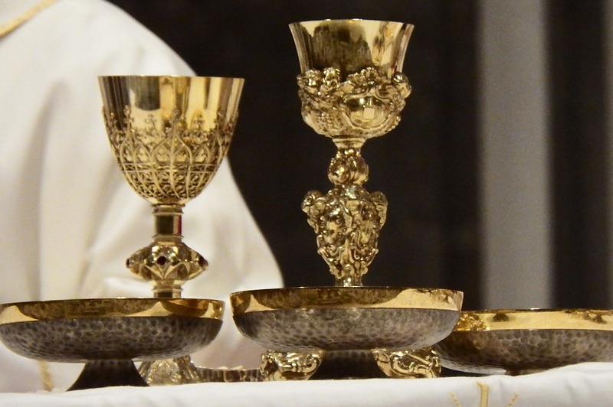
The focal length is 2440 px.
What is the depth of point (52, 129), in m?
2.32
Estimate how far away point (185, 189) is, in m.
1.81
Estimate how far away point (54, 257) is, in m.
2.22
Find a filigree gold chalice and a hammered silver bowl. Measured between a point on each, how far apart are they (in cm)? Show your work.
Filigree gold chalice: pixel (350, 224), depth ≈ 180.9 cm
Hammered silver bowl: pixel (345, 317), depth ≈ 163.5 cm
Gap across the image ≈ 6.1 cm
Depth gap = 180.9 - 163.5 = 17.4 cm
Straight-line distance = sqrt(gap across the image^2 + depth gap^2) = sqrt(6.1^2 + 17.4^2) = 18.4 cm
